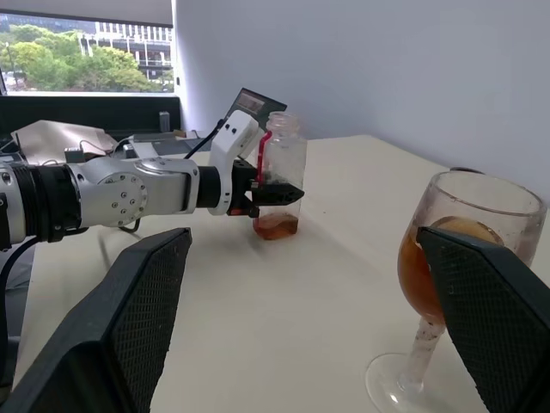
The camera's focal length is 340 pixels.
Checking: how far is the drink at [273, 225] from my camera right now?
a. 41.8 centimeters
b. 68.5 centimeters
a.
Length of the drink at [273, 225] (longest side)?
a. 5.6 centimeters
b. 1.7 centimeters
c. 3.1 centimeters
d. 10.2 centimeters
a.
